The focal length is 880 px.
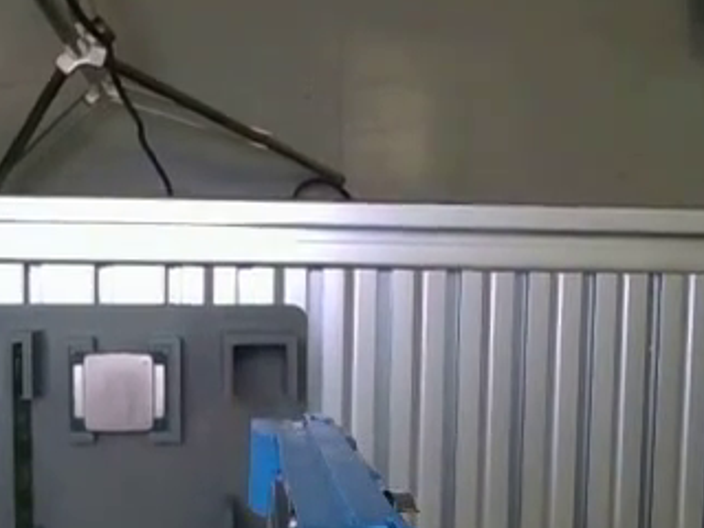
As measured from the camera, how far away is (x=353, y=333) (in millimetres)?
504

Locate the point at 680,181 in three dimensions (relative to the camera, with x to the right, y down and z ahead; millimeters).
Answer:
(505, -124, 1418)

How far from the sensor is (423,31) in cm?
136.0

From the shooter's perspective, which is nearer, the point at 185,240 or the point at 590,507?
the point at 185,240

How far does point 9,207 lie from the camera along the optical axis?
471mm

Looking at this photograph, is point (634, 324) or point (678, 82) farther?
point (678, 82)

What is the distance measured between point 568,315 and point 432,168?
0.84 metres

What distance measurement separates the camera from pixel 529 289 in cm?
52.5

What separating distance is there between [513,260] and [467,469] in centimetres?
12.5

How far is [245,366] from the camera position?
0.48m

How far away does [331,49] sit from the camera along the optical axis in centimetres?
133.0

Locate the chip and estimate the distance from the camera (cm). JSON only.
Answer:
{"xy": [115, 394], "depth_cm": 45.5}

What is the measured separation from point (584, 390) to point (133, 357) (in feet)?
0.87

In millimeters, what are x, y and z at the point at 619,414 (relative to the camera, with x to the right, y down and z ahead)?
(158, 90, 531)

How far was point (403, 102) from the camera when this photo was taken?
134.6 centimetres

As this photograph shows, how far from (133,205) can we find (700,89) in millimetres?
1179

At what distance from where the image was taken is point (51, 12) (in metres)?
0.78

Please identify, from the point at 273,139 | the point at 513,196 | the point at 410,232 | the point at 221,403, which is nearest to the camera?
the point at 221,403
